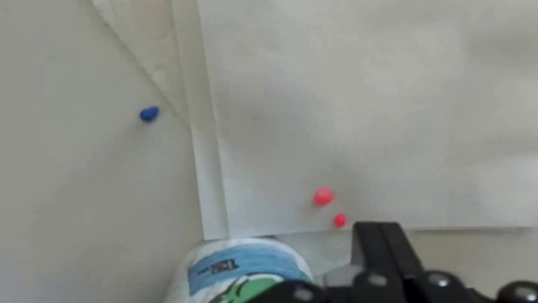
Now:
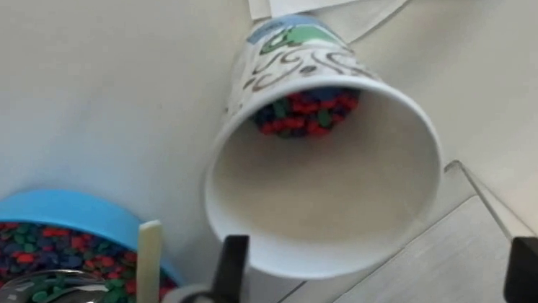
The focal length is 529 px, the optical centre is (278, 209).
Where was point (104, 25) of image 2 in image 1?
[16, 220]
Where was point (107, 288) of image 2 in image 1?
out of view
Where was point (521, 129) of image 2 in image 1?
out of view
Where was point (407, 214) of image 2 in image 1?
out of view
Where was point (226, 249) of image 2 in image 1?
on the gripper
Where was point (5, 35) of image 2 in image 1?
out of view
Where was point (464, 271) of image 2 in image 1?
out of view
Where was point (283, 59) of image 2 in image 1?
out of view
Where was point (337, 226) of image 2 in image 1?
out of view
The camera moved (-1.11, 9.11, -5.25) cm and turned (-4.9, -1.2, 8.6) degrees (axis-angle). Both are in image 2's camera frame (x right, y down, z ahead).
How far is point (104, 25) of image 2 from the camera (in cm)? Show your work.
Match in image 1: (16, 220)
Lens distortion: small
Without the rotation = (16, 220) rotated by (4.9, 1.2, -8.6) degrees = (31, 213)
Shift in y = 213 − 25 = 188 px
Pixels from centre = 213 − 209 = 4 px
Depth = (focal length × move down − pixels from centre × move ahead) / shift = (529 × 9.11 − 4 × (-5.25)) / 188 = (4819.19 − (-21)) / 188 = 4840.19 / 188 = 25.7 cm
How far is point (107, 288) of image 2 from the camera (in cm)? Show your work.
Match in image 1: out of view, so can't triangulate
Depth ≈ 31.8 cm
